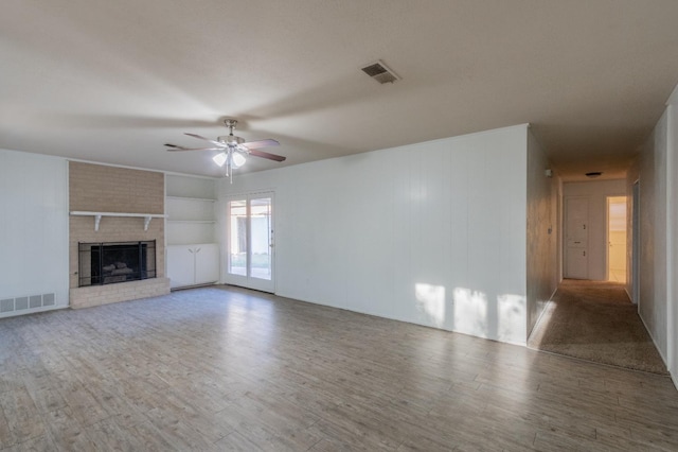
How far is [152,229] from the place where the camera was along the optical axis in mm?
6863

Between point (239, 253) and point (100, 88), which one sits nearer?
point (100, 88)

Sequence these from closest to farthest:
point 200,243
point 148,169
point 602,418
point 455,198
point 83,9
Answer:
1. point 83,9
2. point 602,418
3. point 455,198
4. point 148,169
5. point 200,243

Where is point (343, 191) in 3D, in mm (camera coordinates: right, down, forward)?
(83, -600, 5652)

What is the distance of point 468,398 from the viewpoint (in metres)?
2.72

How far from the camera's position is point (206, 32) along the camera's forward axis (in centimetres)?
203

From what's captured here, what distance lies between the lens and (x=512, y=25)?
1964mm

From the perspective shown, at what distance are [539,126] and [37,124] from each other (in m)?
5.97

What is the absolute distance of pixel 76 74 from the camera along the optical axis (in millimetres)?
2568

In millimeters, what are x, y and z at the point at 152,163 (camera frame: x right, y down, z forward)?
(-3550, -1177, 6160)

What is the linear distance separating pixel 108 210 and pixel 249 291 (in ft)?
10.3

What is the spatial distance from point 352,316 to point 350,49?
3973mm

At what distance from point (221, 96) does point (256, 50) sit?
2.93 ft

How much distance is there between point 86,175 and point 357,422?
645cm

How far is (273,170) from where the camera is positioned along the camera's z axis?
22.1 feet

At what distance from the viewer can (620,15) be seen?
6.10 feet

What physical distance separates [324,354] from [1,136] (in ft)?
16.8

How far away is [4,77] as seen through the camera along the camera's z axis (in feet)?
8.54

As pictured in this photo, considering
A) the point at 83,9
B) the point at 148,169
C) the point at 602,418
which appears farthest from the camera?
the point at 148,169

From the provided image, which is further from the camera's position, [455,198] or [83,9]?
[455,198]

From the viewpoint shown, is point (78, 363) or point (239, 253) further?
point (239, 253)

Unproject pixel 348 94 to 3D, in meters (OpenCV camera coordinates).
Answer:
(0.08, -1.20, 2.98)

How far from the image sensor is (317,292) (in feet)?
19.9
